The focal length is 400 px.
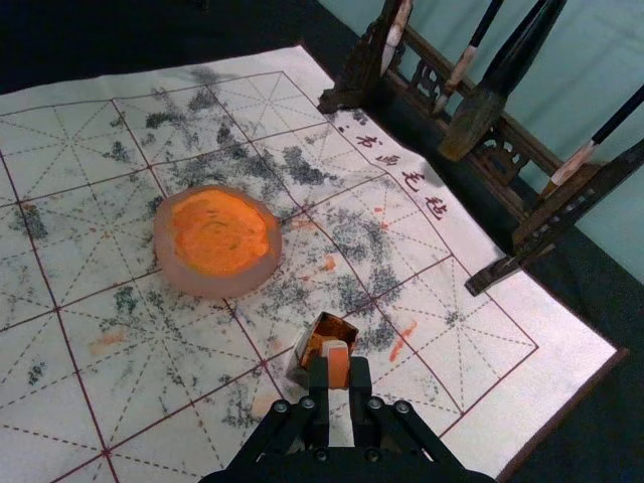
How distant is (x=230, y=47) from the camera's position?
47.8cm

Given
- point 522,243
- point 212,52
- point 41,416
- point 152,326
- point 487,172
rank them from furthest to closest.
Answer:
point 212,52
point 487,172
point 522,243
point 152,326
point 41,416

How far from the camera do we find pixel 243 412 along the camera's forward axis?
24.3 centimetres

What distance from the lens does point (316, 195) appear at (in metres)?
0.361

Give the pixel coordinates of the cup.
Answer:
[324,335]

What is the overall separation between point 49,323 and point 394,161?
32.1 cm

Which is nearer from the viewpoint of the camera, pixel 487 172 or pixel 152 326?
pixel 152 326

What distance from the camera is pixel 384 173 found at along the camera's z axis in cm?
38.7

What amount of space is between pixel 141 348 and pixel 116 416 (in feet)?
0.134

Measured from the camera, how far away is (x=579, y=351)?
0.315 m

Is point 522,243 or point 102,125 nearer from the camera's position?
point 522,243

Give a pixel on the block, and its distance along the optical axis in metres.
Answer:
(337,365), 0.156 metres

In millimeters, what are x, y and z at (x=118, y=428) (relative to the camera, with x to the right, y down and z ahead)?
(-115, 106, 223)

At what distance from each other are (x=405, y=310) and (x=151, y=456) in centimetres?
19.5

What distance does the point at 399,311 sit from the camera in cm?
30.6

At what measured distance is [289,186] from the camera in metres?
0.363

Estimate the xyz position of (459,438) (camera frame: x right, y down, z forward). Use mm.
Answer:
(92, 130, 259)

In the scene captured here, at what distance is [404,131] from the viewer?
447 mm

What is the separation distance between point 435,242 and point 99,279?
271 mm
